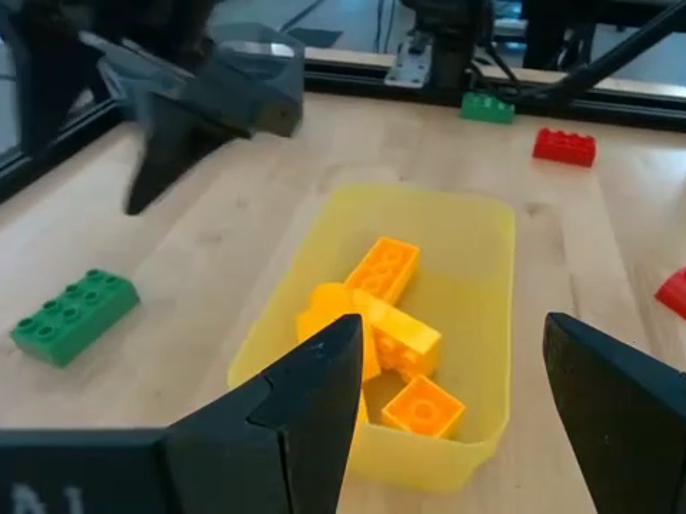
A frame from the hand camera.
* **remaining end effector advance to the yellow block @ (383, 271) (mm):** 206
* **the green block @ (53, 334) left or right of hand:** left
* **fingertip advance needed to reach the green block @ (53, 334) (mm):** 139
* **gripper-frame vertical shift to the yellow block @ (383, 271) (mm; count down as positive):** 62
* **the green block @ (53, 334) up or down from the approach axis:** down
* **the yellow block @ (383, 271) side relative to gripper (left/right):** left
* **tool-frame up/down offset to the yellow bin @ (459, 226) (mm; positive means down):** 33
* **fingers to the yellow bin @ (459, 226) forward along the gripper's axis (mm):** 222
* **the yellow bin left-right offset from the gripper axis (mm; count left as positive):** -26
